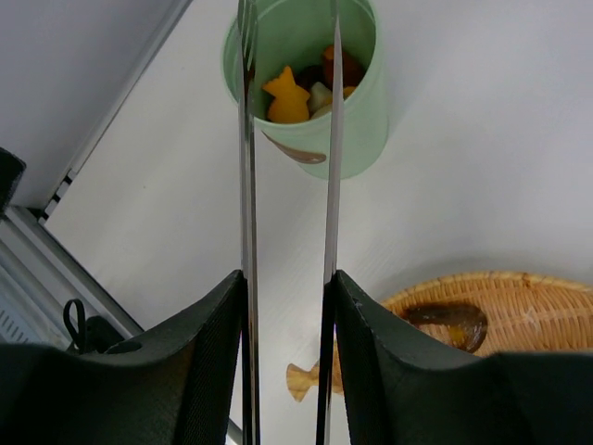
**Depth estimate for pixel x=119, y=178, please.**
~442 mm

**is pixel x=136, y=266 further away than 200 mm from cam
(yes/no)**
yes

**What depth does the camera see pixel x=488, y=223 at?**
~328 mm

**Tell which is farther away: pixel x=319, y=305 or pixel x=82, y=231.**
pixel x=82, y=231

**Tell me the distance between the camera and pixel x=397, y=107.**
~359 mm

**For this image, determine the depth of pixel x=107, y=429.**
~43 mm

**How far off is pixel x=136, y=266 from pixel x=488, y=223?**
~377 mm

